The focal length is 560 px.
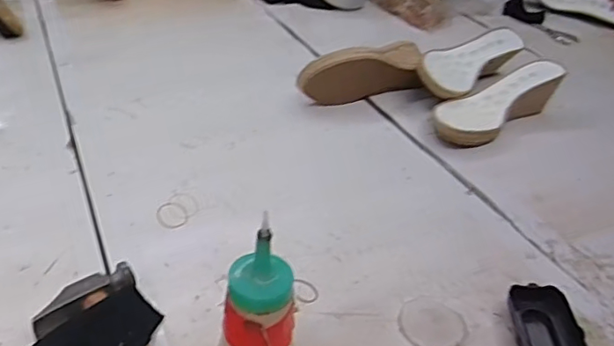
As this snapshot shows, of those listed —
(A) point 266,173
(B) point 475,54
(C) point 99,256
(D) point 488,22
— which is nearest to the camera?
(C) point 99,256

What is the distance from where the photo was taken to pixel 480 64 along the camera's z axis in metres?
0.907

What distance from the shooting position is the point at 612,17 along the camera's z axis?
126.6 cm

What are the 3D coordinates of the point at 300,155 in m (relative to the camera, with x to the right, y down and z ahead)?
(-0.010, -0.023, 0.741)

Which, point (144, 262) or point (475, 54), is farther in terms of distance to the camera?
point (475, 54)

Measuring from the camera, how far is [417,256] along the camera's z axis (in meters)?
0.602

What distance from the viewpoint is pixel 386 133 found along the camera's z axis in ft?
2.623

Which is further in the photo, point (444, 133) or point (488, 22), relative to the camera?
point (488, 22)

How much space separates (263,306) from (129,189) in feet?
1.083

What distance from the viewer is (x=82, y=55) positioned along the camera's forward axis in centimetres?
93.5

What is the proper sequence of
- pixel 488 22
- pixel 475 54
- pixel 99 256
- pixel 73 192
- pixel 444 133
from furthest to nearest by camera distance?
1. pixel 488 22
2. pixel 475 54
3. pixel 444 133
4. pixel 73 192
5. pixel 99 256

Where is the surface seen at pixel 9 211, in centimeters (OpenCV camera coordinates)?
(-31.6, 4.1, 58.3)

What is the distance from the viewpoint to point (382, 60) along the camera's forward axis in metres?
0.844

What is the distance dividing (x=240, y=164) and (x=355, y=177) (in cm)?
14.6

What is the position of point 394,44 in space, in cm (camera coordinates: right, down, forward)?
(14.1, -20.8, 91.6)

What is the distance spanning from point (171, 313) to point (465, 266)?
305mm

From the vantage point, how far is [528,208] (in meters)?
0.684

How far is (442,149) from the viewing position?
776 mm

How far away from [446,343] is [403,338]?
3.8cm

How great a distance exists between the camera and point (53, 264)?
1.751ft

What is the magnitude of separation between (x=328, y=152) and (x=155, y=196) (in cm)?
23.9

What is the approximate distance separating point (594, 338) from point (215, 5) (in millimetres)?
936

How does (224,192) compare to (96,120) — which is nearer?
(224,192)
